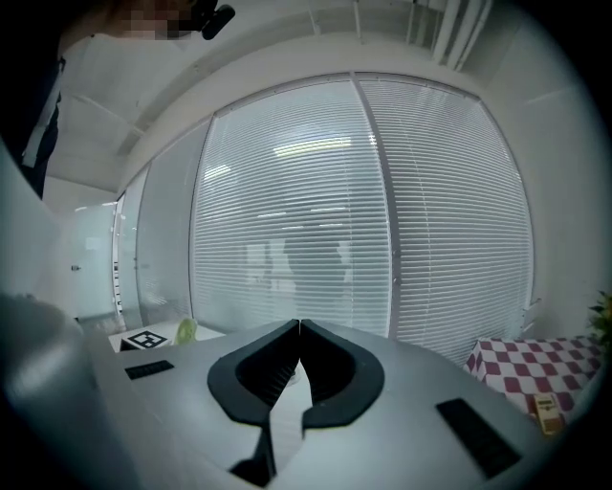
Need depth of the spot at 313,267 from the camera. Tell me briefly.
That's 57.6 centimetres.

Report the depth value at the spot at 183,170. Tell me briefly.
80.9 centimetres from the camera.

The spot at 333,149: more than 20 centimetres from the lens or not?
Yes.

So how far is the spot at 173,214 from the spot at 376,131? Tell me briefly.
I'd say 132.9 centimetres.

Identify the one closer to the camera: the spot at 173,214 or the spot at 255,286. Tell me briefly.
The spot at 255,286 sits closer.

How far is the spot at 183,170 to the spot at 255,286? Tell me briefly.
Best guess: 103.1 centimetres.

Guess how far the spot at 376,131 is from the lens. Tell me briefly.
It's about 52.7 centimetres away.

